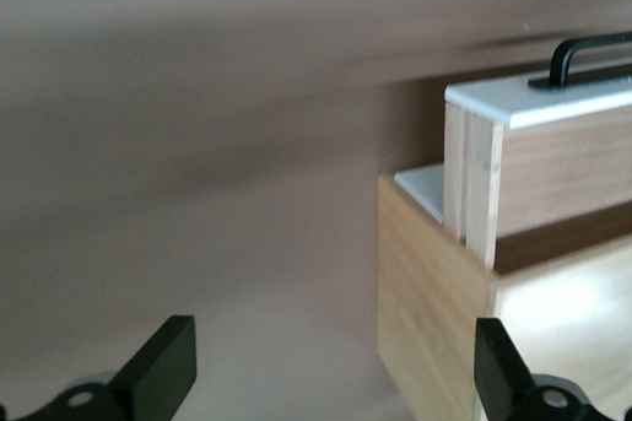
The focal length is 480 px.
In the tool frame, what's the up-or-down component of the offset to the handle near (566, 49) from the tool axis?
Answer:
Up by 120 mm.
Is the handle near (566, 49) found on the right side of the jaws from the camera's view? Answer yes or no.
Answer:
Yes.
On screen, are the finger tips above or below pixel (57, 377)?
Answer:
Above.
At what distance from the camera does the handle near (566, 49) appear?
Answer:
About 372 mm.
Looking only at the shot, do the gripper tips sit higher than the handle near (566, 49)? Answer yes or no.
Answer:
No.
